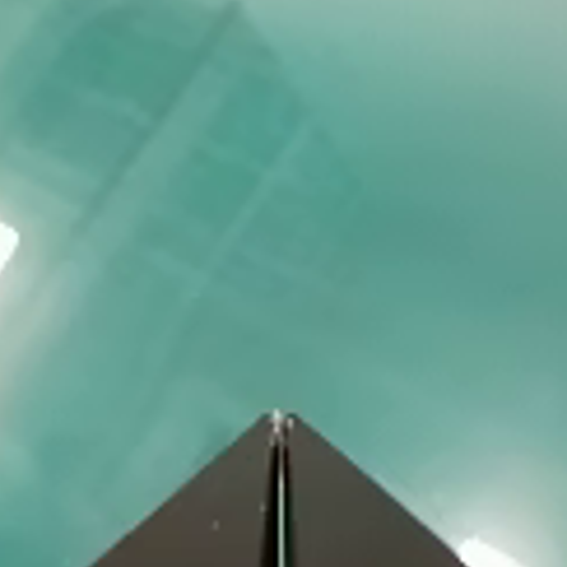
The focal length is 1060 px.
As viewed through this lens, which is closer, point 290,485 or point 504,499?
point 290,485

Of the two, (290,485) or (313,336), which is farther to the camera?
(313,336)

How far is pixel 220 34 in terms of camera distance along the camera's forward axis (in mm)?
660

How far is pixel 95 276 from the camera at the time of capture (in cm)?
61.5

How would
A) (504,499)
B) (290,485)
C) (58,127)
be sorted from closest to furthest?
(290,485)
(504,499)
(58,127)

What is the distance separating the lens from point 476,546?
46.3 centimetres

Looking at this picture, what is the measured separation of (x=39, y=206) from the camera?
2.160ft

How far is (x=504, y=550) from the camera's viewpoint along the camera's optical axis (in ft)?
1.50

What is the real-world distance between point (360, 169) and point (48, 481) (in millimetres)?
236

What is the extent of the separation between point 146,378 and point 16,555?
11.5 centimetres

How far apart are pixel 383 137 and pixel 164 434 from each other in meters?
0.20

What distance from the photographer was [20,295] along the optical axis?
0.63 meters

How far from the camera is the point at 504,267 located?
514 millimetres

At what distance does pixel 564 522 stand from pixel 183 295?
0.773 ft

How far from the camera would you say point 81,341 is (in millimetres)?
598

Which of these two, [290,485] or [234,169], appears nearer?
[290,485]

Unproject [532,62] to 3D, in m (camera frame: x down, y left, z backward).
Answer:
(-0.114, -0.128, -0.558)

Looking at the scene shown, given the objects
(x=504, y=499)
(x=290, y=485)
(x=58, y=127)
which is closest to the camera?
(x=290, y=485)

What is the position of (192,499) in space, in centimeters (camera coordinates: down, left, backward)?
(2.7, 1.1, -13.2)

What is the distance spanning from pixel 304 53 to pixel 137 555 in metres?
0.54

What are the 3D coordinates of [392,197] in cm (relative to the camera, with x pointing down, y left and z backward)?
(-4.5, -5.6, -55.7)

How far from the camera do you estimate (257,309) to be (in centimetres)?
56.0

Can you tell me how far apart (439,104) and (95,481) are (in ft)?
0.88
